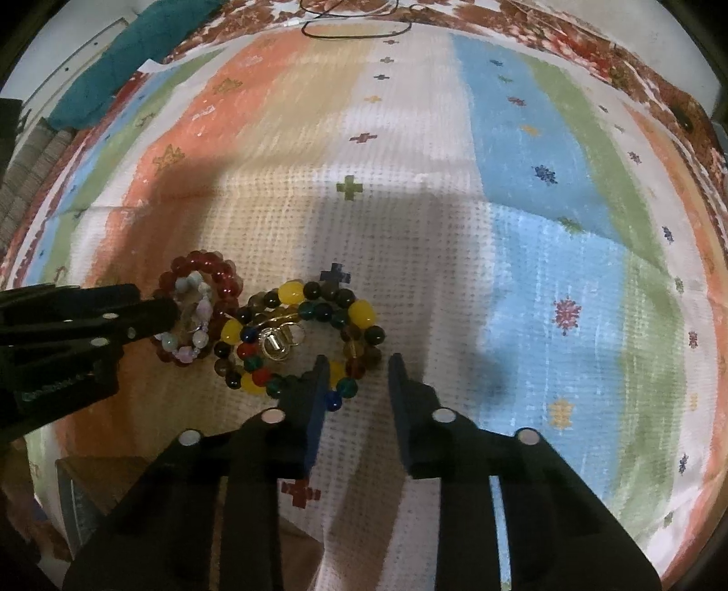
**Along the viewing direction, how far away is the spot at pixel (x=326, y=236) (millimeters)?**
153

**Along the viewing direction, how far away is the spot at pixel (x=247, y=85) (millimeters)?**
226

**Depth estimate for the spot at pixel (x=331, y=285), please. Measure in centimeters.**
14.2

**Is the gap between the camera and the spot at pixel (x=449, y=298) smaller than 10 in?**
yep

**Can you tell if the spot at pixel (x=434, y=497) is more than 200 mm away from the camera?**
nope

